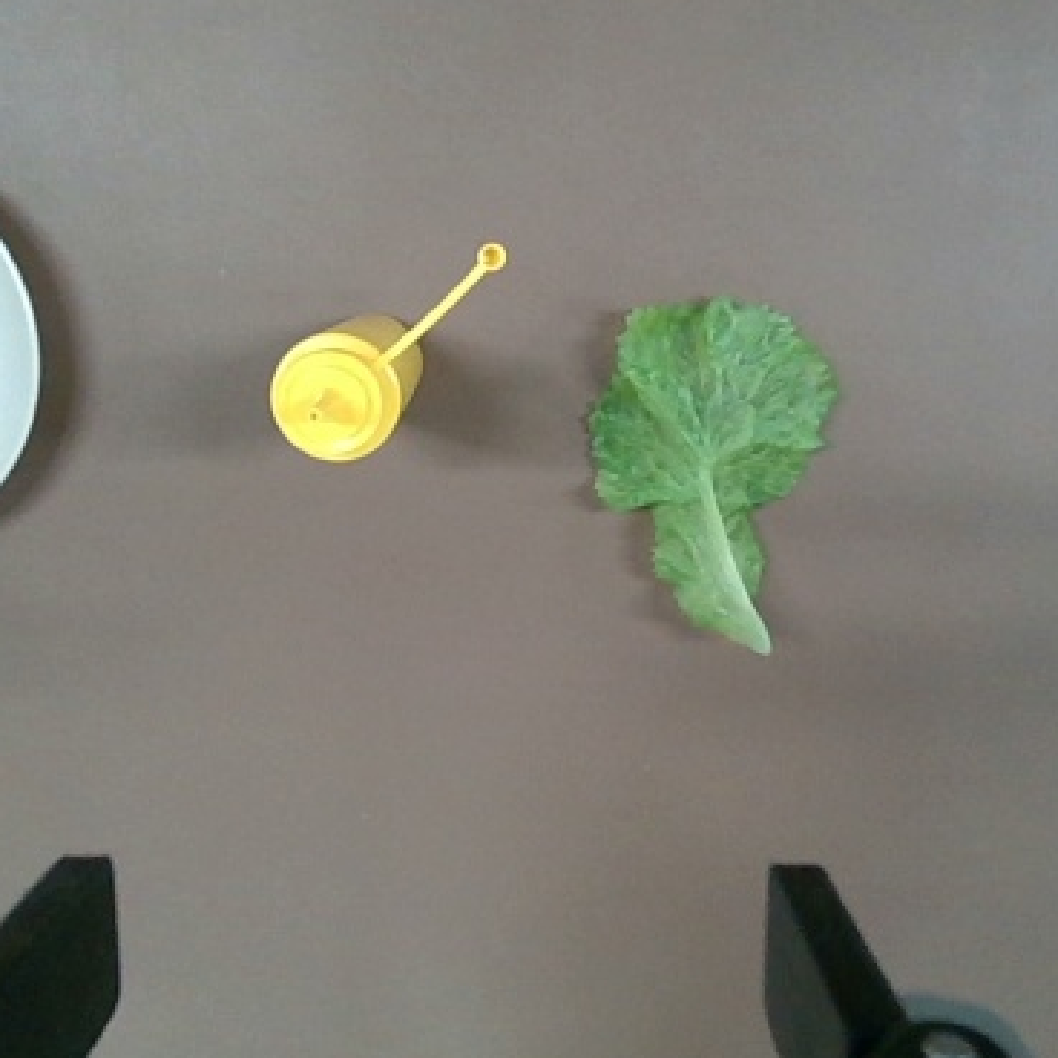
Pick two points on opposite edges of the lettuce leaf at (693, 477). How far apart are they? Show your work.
Physical size ≈ 13.8 cm
Opposite edges: (667, 579), (740, 304)
Size in pixels = √((740 − 667)² + (579 − 304)²) = 285 px
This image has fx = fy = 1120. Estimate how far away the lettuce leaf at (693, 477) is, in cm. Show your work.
Distance from the camera = focal length × physical size ÷ size in pixels = 1120 × 13.8 ÷ 285 = 54.2 cm
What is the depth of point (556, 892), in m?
0.608
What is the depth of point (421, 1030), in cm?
62.6
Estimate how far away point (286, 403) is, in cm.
39.8
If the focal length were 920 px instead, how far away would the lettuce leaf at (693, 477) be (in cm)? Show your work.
Distance from the camera = focal length × physical size ÷ size in pixels = 920 × 13.8 ÷ 285 = 44.5 cm
